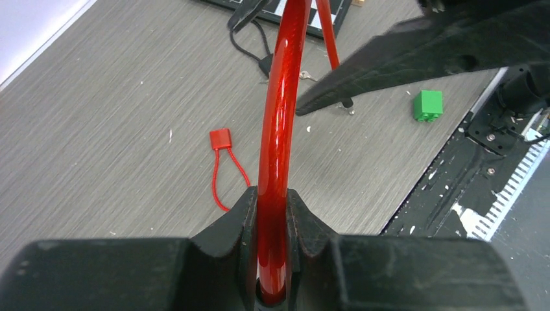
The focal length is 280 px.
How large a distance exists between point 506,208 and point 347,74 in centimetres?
45.8

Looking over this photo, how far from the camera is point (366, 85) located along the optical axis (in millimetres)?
124

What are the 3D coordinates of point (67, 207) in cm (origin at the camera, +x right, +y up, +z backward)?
(-35.6, -8.7, -47.6)

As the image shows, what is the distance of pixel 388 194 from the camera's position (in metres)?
0.447

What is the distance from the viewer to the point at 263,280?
0.394 ft

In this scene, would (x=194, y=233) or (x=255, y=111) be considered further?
(x=255, y=111)

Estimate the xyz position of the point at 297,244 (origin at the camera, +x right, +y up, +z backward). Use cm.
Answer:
(0.6, -2.3, -7.2)

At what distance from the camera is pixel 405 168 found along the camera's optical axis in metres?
0.454

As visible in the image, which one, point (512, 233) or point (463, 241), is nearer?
point (463, 241)

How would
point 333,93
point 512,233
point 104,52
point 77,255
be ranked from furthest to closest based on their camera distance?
point 104,52 > point 512,233 > point 333,93 > point 77,255

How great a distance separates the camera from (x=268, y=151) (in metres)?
0.112

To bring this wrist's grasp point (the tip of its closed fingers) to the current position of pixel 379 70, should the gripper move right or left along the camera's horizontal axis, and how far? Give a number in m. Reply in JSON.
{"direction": "right", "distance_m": 0.047}

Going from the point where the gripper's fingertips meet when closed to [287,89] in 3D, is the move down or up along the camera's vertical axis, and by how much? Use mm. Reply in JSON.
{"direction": "up", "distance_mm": 45}

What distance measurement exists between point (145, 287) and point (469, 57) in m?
0.121

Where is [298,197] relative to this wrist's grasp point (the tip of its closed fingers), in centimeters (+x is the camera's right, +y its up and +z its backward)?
(1.3, 0.0, 2.8)

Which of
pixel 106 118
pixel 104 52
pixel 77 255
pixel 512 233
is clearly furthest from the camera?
pixel 104 52

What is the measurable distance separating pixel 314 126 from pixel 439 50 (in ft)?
1.239

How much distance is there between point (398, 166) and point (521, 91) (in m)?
0.209

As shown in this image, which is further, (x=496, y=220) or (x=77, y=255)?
(x=496, y=220)

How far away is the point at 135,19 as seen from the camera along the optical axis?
55.4 cm

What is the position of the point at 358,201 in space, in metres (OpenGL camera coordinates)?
(0.134, -0.072, -0.448)

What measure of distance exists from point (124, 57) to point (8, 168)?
28.6 centimetres

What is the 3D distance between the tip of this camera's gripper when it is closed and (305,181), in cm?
31.6

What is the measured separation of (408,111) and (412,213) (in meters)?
0.172

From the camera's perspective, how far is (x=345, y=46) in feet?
1.675

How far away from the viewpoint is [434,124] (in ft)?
1.535

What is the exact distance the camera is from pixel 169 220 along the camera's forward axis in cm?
46.0
